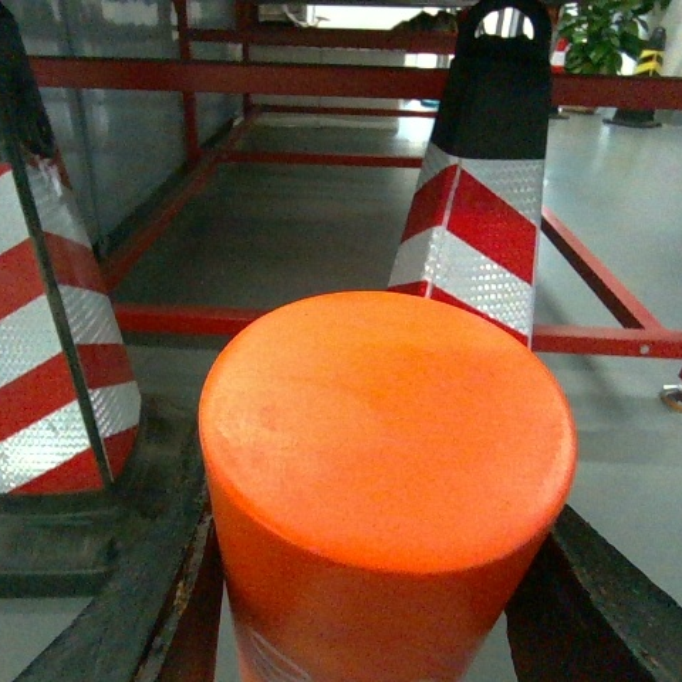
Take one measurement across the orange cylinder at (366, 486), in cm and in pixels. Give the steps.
True size ≈ 4.0 cm
Opposite edges: (210, 486), (569, 486)
Size in pixels = 569 - 210 = 359 px
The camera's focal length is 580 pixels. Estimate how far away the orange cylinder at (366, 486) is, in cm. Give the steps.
Distance from the camera = focal length × true size / size in pixels = 580 × 4.0 / 359 = 6.5 cm
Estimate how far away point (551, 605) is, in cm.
7.4
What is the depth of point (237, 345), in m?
0.07
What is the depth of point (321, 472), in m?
0.06
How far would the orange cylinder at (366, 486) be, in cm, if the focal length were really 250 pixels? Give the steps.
Distance from the camera = focal length × true size / size in pixels = 250 × 4.0 / 359 = 2.8 cm
